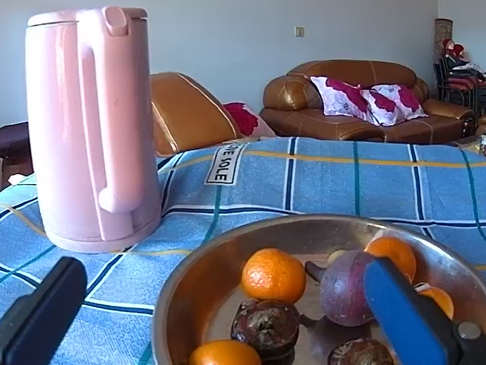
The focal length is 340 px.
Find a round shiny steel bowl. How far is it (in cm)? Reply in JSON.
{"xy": [174, 316], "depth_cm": 19.0}
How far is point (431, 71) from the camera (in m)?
3.678
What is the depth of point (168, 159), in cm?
48.3
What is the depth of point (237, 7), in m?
2.466
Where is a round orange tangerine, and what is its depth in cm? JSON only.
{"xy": [273, 275], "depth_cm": 21.4}
